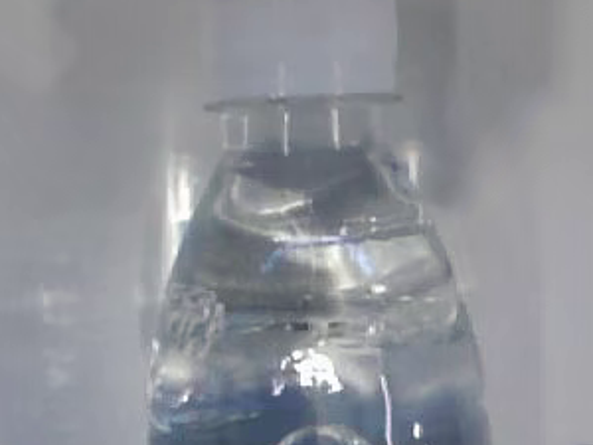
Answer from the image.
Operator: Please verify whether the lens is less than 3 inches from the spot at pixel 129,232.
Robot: No.
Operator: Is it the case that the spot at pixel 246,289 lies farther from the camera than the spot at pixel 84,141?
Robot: No.
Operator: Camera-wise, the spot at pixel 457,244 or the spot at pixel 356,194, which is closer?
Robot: spot at pixel 356,194
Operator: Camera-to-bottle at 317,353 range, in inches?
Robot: 6.1
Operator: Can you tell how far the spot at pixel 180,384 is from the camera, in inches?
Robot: 6.6
